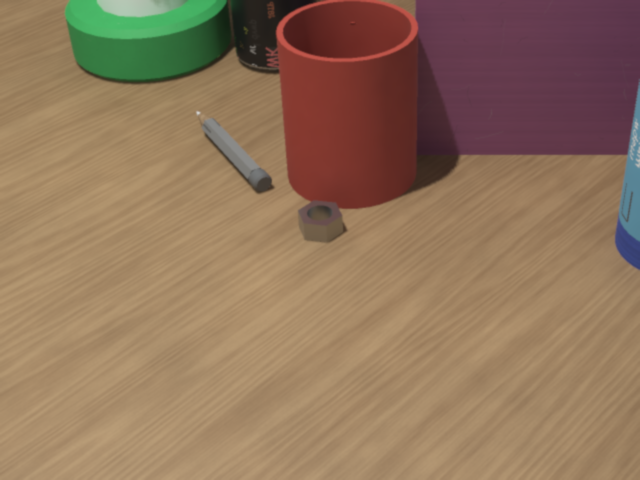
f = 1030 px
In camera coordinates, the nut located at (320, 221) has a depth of 48.9 centimetres.
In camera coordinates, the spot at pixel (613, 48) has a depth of 50.4 centimetres.
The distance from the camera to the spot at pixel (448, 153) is 54.8 centimetres.
